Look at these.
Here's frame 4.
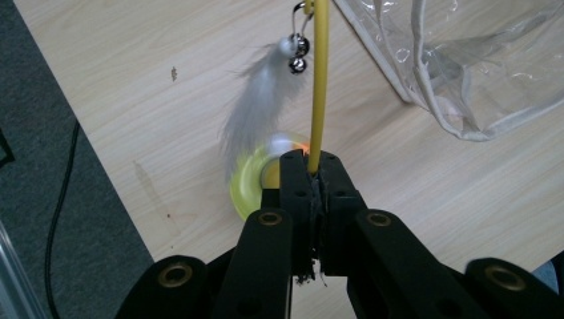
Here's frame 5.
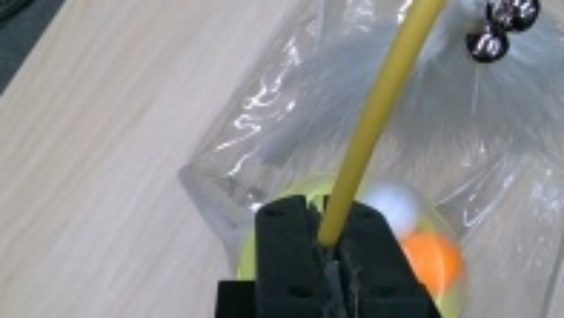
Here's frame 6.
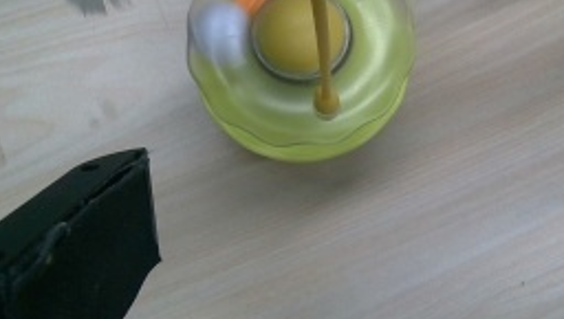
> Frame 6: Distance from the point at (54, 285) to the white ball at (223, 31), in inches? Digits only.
5.0
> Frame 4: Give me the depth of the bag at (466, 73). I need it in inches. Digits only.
12.9
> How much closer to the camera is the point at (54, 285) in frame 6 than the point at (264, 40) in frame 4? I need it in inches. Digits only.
10.0
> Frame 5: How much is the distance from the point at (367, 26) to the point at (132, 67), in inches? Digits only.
7.5
